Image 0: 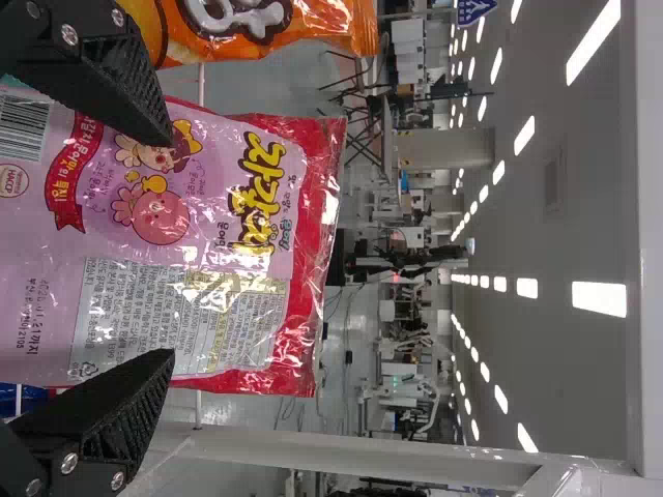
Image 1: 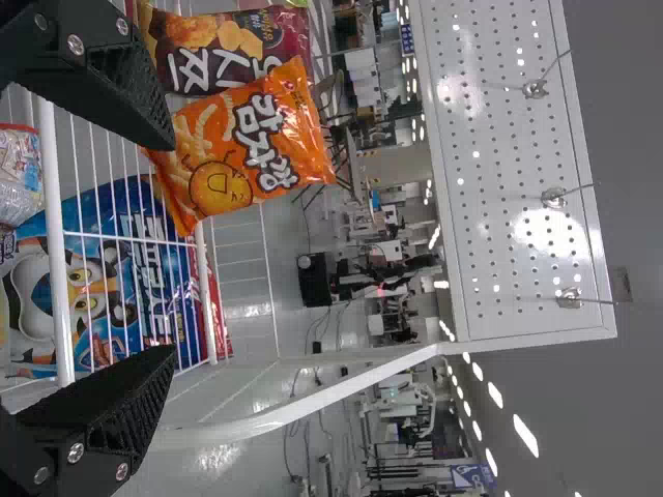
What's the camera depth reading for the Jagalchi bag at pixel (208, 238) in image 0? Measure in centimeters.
Close to 20.8 cm.

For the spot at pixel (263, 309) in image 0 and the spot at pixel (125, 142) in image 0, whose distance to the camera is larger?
That would be the spot at pixel (263, 309) in image 0.

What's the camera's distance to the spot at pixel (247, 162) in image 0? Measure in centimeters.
Maybe 21.9 cm.

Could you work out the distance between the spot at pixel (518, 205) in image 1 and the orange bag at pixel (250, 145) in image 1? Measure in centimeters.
34.4 cm

